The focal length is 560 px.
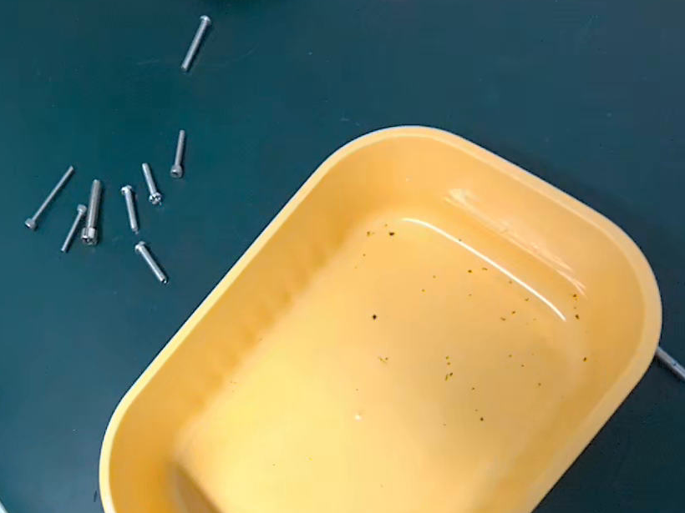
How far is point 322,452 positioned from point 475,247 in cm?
14.0

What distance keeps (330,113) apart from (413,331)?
0.158 metres

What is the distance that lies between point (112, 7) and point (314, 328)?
1.115 ft

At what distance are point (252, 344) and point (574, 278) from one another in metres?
0.168

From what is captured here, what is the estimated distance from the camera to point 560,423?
308 mm

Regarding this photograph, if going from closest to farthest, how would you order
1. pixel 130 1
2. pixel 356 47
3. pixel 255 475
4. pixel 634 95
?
1. pixel 255 475
2. pixel 634 95
3. pixel 356 47
4. pixel 130 1

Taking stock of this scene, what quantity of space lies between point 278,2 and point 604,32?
21.4cm

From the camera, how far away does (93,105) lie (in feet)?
1.454

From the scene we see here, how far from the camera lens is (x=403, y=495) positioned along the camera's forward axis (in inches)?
11.78

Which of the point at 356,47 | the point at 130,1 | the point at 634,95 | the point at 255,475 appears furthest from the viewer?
the point at 130,1

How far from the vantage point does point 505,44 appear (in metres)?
0.419

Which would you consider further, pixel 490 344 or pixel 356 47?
pixel 356 47

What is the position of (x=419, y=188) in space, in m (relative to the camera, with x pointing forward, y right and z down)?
(0.356, 0.039, -0.035)

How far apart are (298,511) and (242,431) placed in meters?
0.052

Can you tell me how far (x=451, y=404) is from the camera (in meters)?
0.319

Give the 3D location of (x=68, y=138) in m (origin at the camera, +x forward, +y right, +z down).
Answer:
(0.432, -0.221, -0.092)

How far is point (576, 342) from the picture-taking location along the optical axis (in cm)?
32.9

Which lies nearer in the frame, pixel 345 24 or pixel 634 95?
pixel 634 95

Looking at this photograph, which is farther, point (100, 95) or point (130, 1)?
point (130, 1)

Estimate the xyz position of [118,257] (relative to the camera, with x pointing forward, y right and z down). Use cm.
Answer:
(37.9, -15.8, -0.1)

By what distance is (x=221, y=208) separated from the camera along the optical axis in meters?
0.388

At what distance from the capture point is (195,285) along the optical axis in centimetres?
36.5

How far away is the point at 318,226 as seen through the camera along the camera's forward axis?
0.336m
